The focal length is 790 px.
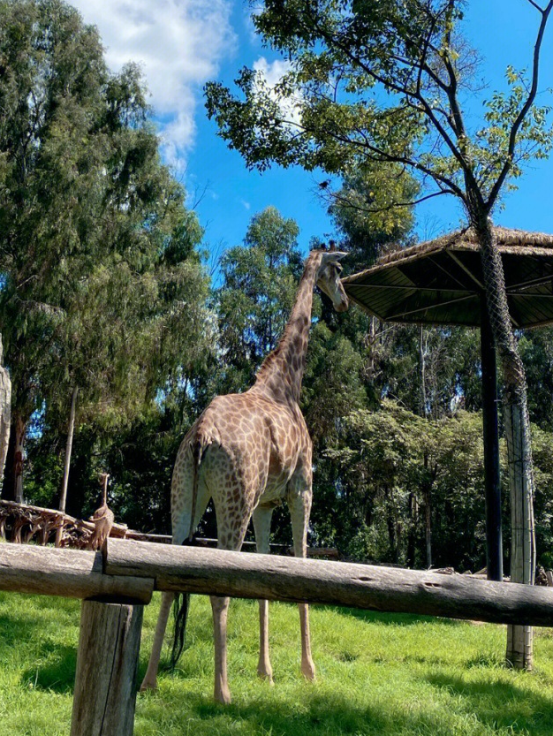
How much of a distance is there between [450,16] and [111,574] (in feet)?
27.8

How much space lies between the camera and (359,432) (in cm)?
2524

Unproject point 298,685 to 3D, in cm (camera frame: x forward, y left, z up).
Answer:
(666, -16, -251)

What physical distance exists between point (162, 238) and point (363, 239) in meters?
9.63

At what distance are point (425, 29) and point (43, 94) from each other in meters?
16.6

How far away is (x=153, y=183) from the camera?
24.4 metres

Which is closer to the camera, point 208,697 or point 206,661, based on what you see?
point 208,697

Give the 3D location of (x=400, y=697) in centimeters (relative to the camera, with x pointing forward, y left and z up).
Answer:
(659, -96, -256)

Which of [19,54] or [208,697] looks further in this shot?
[19,54]

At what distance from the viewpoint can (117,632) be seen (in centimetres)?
336

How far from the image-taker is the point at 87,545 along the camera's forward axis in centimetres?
1745

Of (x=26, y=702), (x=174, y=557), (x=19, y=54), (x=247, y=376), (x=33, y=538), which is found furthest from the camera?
(x=247, y=376)

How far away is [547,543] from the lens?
24.8m

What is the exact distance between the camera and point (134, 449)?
99.2 ft

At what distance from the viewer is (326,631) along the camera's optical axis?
32.3 feet

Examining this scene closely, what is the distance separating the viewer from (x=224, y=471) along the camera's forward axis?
21.2 ft

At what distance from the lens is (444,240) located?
34.9 ft

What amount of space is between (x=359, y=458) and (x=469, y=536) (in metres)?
4.22

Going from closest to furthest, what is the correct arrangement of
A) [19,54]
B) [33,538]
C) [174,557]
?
1. [174,557]
2. [33,538]
3. [19,54]

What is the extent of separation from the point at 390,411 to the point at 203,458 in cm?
1873

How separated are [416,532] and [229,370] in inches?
336

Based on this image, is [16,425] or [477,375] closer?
[16,425]

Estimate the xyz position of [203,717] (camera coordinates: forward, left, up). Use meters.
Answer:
(5.53, 0.49, -2.30)
